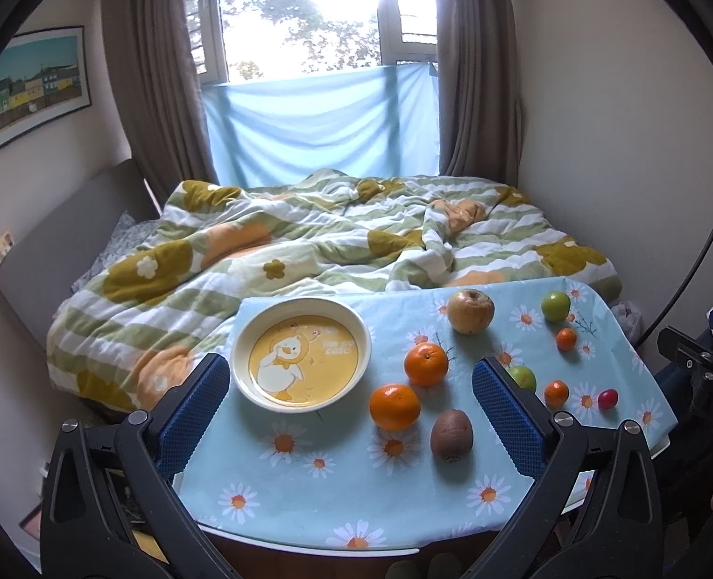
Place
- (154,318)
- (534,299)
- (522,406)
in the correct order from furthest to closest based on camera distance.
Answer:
(154,318)
(534,299)
(522,406)

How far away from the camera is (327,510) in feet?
0.815

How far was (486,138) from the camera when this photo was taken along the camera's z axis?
131.9cm

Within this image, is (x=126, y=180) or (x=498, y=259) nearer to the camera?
(x=498, y=259)

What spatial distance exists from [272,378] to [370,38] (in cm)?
164.8

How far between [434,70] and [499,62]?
1.214 feet

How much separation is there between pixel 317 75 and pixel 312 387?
1.510 m

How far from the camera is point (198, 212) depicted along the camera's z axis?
0.985 meters

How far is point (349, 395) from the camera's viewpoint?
14.35 inches

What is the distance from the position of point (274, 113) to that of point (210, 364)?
1.602 m

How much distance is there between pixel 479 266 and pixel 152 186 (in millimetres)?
1663

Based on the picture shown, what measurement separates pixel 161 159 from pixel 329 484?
1.625m

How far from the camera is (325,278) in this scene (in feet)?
2.722

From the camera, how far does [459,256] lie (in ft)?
2.919

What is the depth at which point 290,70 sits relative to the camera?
3.875ft

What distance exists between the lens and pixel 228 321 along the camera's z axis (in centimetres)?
73.4

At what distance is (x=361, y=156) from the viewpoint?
1518 millimetres

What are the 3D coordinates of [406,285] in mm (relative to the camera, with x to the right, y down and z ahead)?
(119, -10, 676)

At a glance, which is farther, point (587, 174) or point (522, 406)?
point (587, 174)

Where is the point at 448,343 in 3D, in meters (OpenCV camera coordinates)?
(0.138, 0.082, 0.414)

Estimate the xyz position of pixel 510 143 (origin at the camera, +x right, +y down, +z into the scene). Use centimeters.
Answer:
(84.1, -77.8, 125.5)

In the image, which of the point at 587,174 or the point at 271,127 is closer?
the point at 587,174

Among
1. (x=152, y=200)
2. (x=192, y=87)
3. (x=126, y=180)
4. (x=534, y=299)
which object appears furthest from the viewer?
(x=152, y=200)
